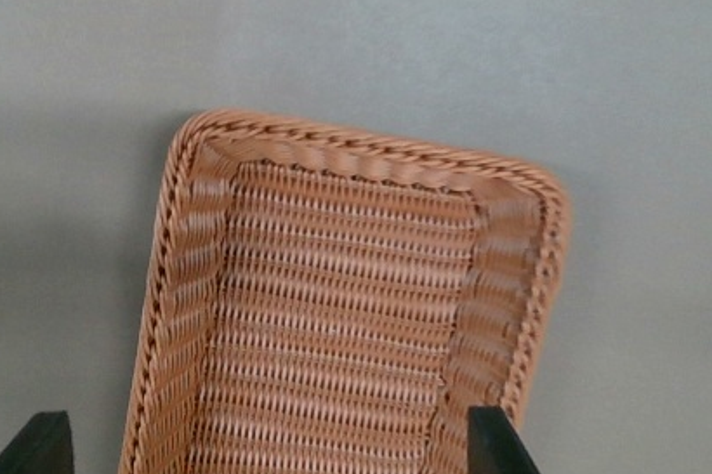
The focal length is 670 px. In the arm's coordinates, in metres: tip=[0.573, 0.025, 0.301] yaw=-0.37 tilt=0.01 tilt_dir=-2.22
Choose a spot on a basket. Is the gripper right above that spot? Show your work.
Basket: at (351, 290)
Spot straight below the gripper: (296, 208)
Error right in the picture ≈ 0.038 m
Error up in the picture ≈ -0.059 m
Picture right, in the arm's axes = (cos(yaw), sin(yaw)) = (cos(-0.37), sin(-0.37)) = (0.932, -0.362)
Picture up, in the arm's axes = (-sin(yaw), cos(yaw)) = (0.362, 0.932)
Move = error right × picture right + error up × picture up = 0.038 × (0.932, -0.362) + (-0.059) × (0.362, 0.932) = (0.014, -0.069) m
New position = tip + move = (0.573, 0.025) + (0.014, -0.069) = (0.587, -0.044) m
Distance to move = √(0.014² + (-0.069)²) = 0.070 m
Lined up (within 0.02 m)? 0.070 ≥ 0.02, so no
